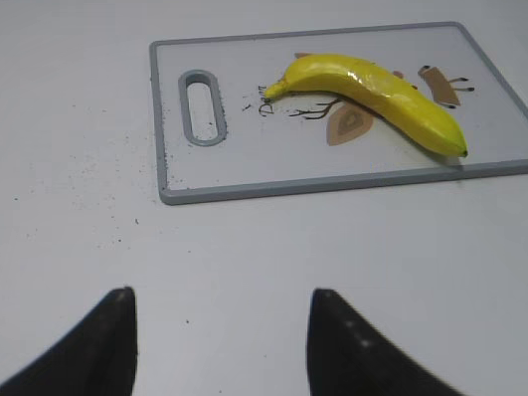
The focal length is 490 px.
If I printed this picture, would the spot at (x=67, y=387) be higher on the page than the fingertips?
no
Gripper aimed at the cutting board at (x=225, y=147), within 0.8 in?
no
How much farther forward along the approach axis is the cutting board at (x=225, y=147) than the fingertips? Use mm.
around 338 mm
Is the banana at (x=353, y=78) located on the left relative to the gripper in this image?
no
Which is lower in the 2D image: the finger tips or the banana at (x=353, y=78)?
the finger tips
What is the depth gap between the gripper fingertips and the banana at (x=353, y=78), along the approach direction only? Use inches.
around 14.8 in
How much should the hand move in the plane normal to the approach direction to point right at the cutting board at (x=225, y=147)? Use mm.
right: 7 mm; down: 44 mm
